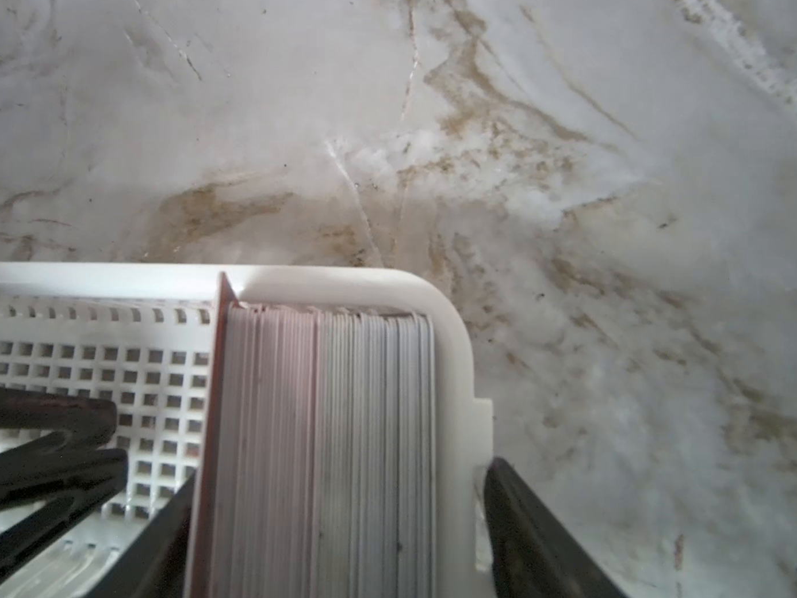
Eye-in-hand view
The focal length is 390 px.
How far must you still advance to be level with the white perforated basket at pixel (72,329)? Roughly 56 millimeters
Camera view: the white perforated basket at pixel (72,329) left or right of the gripper? Left
